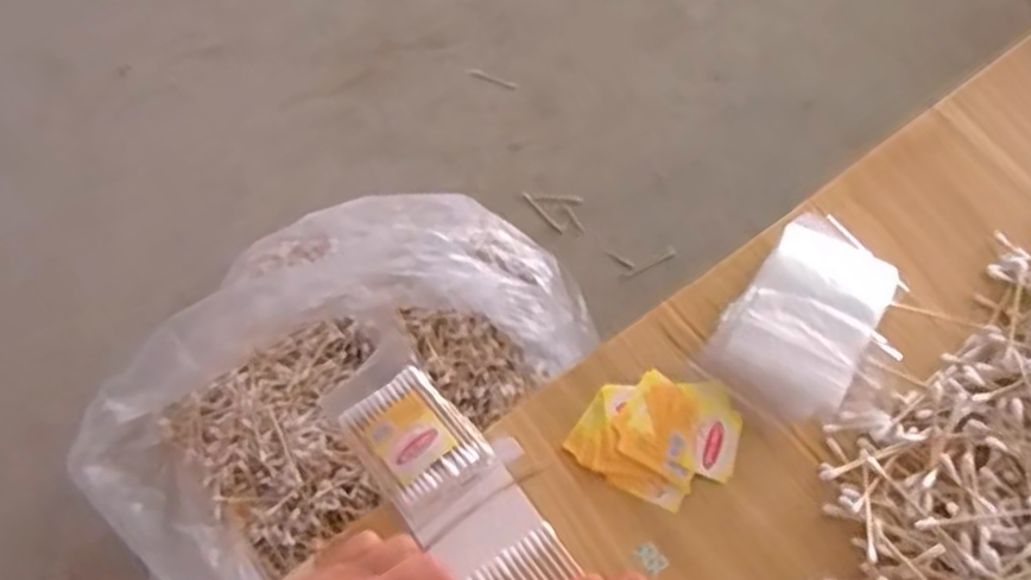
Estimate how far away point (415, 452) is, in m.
0.46
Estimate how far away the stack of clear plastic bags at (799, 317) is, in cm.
47.3
